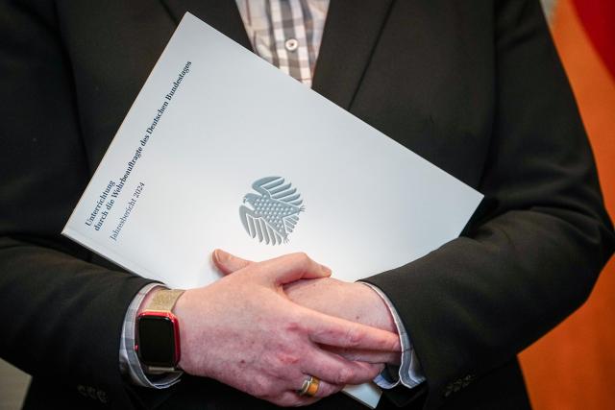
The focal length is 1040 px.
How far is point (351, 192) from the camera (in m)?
0.882
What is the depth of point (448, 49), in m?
0.979
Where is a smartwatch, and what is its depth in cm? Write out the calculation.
Position in the image: (159, 333)
Endpoints: (155, 373), (162, 290)
Span in pixels = sqrt((162 - 155)**2 + (373 - 290)**2) = 83 px
Physical span ~ 6.6 cm
Distance = focal length * physical span / span in pixels = 1040 * 6.6 / 83 = 82.7 cm
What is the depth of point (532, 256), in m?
0.911
